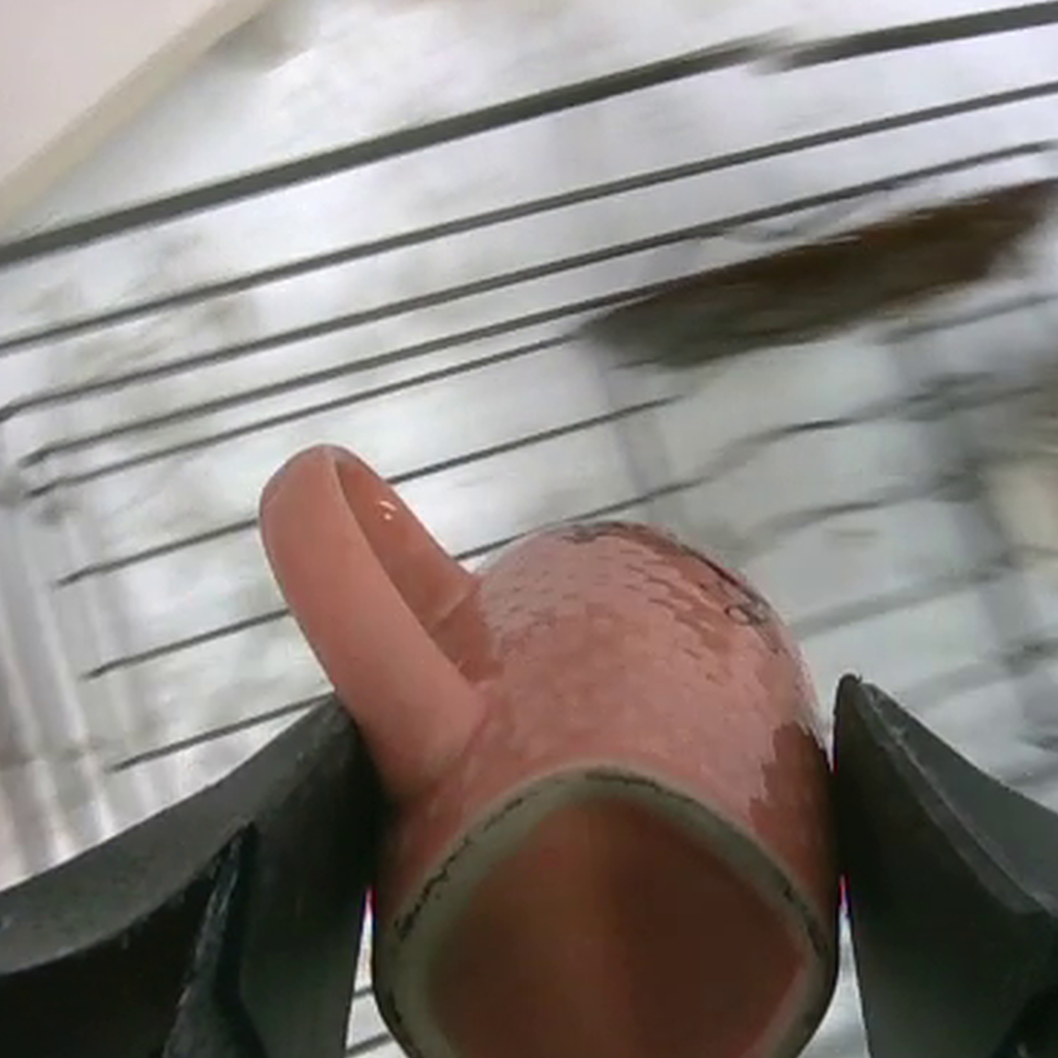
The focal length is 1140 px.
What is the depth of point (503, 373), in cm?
40.5
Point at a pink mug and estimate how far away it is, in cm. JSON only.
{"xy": [603, 900], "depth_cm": 11.3}
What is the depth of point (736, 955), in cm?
11.4
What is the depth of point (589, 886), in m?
0.112
